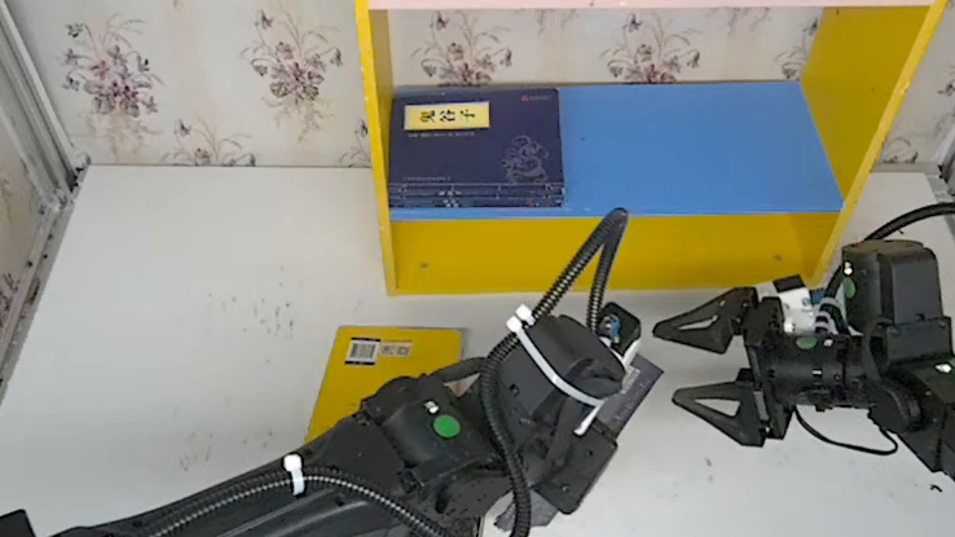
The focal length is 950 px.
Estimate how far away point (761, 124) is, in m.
1.109
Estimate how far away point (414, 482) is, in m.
0.511
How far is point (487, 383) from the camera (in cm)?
58.7
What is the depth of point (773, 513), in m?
0.976
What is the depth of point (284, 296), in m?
1.101
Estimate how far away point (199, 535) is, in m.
0.459
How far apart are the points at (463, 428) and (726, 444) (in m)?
0.521
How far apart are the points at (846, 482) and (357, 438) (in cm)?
63.5
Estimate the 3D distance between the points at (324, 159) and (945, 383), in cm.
84.5
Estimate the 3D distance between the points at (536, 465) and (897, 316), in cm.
27.9
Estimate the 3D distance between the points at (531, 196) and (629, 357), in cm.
32.4
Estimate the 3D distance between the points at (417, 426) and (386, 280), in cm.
55.6
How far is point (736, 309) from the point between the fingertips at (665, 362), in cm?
9.6
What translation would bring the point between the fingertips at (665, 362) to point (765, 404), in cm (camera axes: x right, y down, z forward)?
6.6, 2.5, -7.0
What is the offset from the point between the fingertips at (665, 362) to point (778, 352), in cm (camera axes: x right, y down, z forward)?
7.4, -1.6, -7.7
